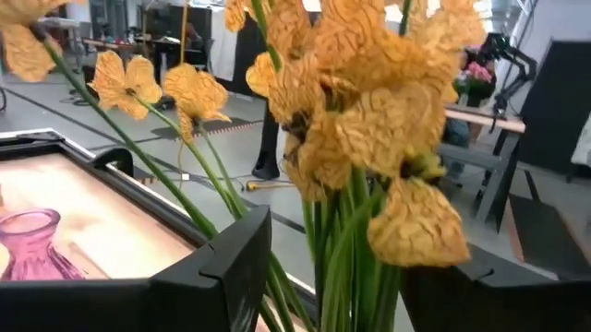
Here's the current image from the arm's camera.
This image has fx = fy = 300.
Robot, how far forward along the tool axis is the pink vase from your fingertips? Report lengths in mm. Use a full sentence.
The forward distance from the fingertips along the gripper's pointing direction to the pink vase is 89mm.
sideways and vertical correction to aim the gripper at the pink vase? Report lengths in mm. Use a full sentence.
To line the gripper up with the pink vase, it should move 210mm to the left and 93mm down.
